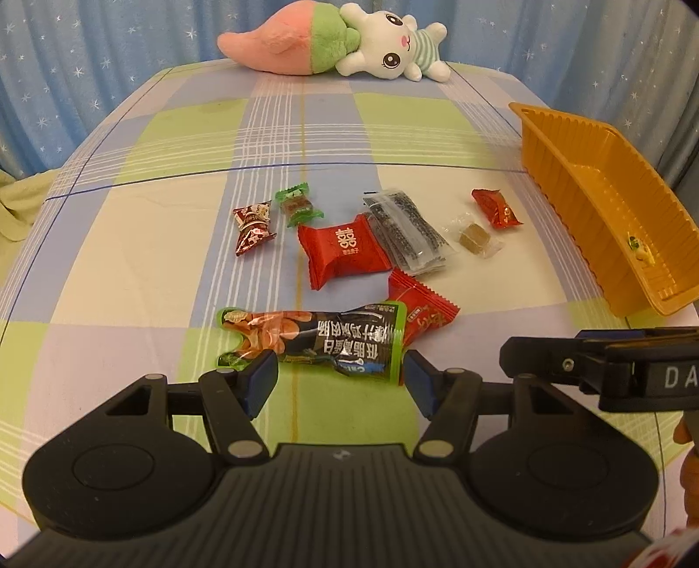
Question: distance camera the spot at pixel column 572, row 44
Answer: around 54.2 cm

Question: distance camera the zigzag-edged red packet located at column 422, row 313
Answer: around 19.0 cm

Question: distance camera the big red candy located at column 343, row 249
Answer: around 21.8 cm

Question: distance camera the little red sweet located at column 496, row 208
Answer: around 26.5 cm

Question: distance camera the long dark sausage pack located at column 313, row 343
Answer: around 17.5 cm

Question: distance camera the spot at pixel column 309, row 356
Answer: around 17.7 cm

